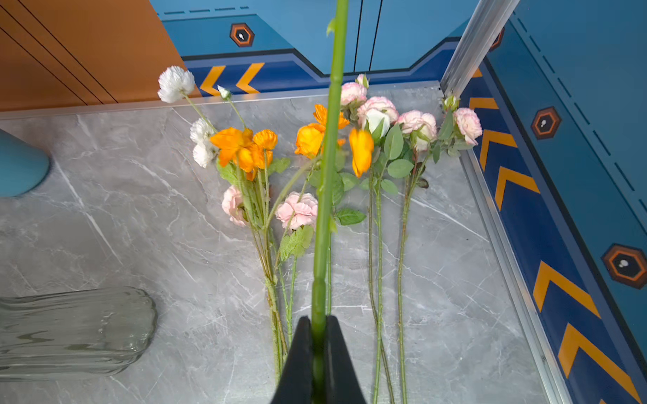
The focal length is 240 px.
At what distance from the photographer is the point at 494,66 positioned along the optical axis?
449mm

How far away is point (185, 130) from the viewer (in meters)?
0.491

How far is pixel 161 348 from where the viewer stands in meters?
0.345

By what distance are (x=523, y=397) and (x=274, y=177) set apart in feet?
1.533

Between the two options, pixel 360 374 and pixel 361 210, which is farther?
pixel 361 210

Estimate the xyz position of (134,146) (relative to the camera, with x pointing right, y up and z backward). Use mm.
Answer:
(-389, 107, -476)

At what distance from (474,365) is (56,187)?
76.0 centimetres

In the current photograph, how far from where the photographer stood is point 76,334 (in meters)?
0.351

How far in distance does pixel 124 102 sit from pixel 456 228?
0.761 meters

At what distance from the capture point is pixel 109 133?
48.9 cm

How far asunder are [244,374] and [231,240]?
0.596 ft

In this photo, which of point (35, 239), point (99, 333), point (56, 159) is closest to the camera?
point (99, 333)

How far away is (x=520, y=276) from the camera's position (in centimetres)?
41.4

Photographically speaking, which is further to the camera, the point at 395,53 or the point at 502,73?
the point at 395,53

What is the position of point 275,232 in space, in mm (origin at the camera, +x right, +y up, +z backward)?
(-83, -48, -407)

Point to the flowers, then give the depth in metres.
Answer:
[244, 145], 0.334 metres

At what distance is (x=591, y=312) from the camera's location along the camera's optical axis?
328 millimetres

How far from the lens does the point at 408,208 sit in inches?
16.35
